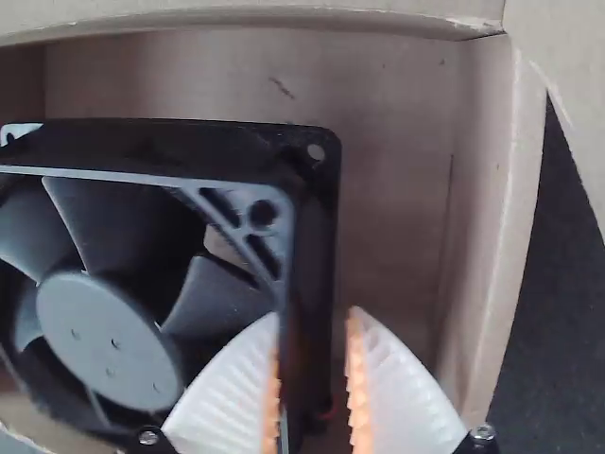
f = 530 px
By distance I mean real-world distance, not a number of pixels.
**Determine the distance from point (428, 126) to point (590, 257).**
Best guess: 3.1 inches.

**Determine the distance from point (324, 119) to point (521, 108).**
Best guess: 3.9 inches.

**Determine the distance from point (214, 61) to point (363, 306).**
Best guess: 4.1 inches.

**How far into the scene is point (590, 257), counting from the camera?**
6.6 inches.

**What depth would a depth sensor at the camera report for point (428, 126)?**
Looks like 6.5 inches.

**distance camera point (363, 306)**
7.5 inches, roughly.

